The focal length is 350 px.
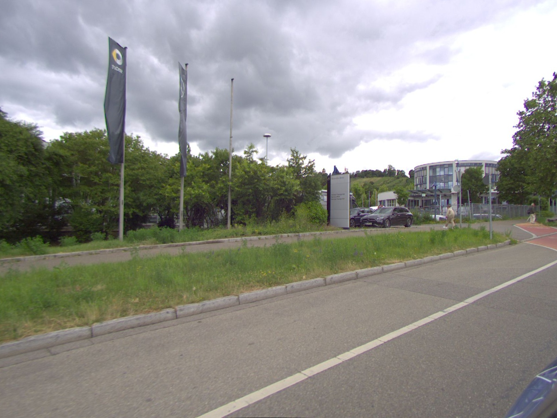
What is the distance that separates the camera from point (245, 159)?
64.2 feet

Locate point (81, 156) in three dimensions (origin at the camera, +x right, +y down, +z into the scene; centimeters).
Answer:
(-932, -238, 1609)

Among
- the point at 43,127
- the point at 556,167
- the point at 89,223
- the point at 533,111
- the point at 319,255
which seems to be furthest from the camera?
the point at 533,111

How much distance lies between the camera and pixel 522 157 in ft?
125

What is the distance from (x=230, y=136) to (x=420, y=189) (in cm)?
6995

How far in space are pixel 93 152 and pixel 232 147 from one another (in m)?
6.62

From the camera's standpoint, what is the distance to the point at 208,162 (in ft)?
63.1

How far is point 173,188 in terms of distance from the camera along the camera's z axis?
16739 mm

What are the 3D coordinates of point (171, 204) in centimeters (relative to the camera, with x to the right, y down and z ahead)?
(-517, -20, 1648)

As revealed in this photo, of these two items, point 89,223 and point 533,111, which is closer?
point 89,223

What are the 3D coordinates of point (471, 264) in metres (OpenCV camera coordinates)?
(5.04, 1.40, 9.18)

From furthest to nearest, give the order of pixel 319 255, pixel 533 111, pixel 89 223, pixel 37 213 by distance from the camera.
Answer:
pixel 533 111
pixel 37 213
pixel 89 223
pixel 319 255

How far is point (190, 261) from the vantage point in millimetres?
7533

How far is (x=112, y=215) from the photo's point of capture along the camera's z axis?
16.3 meters

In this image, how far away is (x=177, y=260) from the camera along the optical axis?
7.50 meters

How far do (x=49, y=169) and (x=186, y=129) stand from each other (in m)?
6.09

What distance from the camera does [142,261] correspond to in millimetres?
7449

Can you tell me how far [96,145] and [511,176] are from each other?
56.8 m

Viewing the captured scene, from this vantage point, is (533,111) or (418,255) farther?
(533,111)

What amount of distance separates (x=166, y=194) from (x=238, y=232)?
14.3 feet

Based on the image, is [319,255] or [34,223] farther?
[34,223]

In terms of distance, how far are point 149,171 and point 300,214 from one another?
25.6 ft

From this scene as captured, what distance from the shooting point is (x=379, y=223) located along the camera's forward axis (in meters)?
22.1
